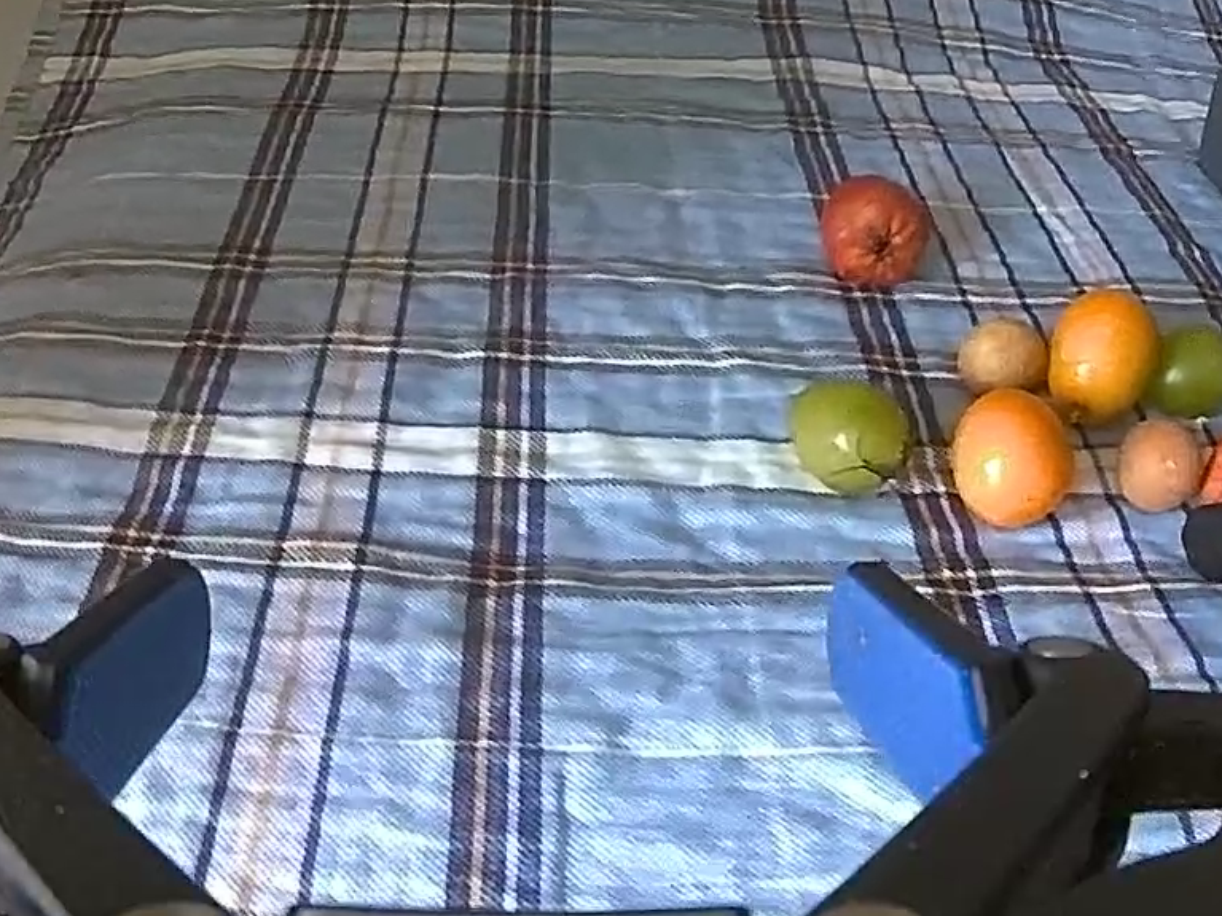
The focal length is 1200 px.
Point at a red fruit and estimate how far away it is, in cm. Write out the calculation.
Location: (873, 228)
Edges: (874, 177), (874, 287)
Span in pixels = 287 - 177 = 110 px
Actual span ≈ 3.3 cm
Distance = focal length × actual span / span in pixels = 1200 × 3.3 / 110 = 36.0 cm
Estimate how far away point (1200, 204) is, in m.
0.397
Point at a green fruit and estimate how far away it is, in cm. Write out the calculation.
Location: (846, 429)
Edges: (808, 472), (887, 393)
Span in pixels = √((887 - 808)² + (472 - 393)²) = 112 px
Actual span ≈ 2.7 cm
Distance = focal length × actual span / span in pixels = 1200 × 2.7 / 112 = 28.9 cm
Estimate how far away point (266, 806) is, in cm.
20.8
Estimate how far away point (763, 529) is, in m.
0.278
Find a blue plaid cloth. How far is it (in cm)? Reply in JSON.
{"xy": [378, 263], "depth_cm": 36.4}
